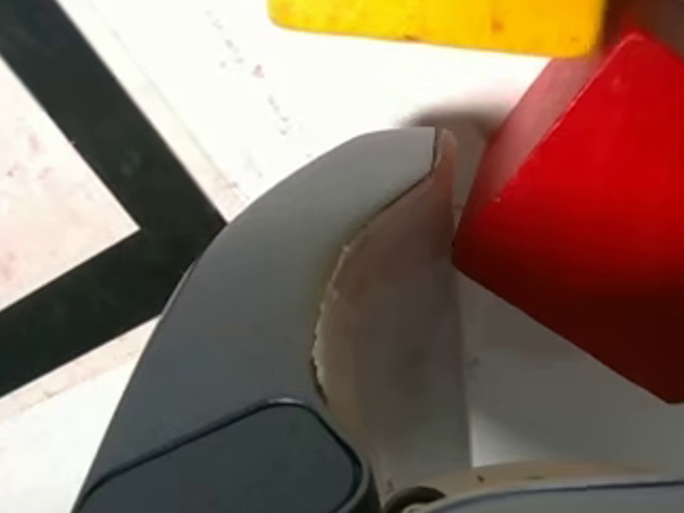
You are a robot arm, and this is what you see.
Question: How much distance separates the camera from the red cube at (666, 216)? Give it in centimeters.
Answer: 9.9

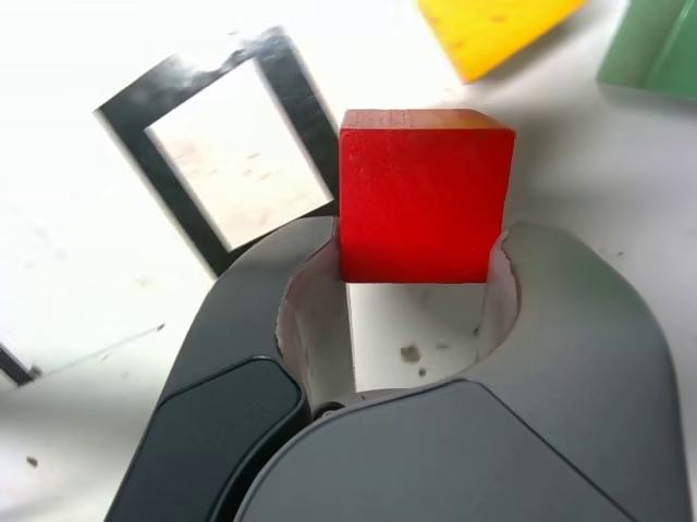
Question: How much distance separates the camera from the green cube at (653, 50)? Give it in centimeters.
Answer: 12.8

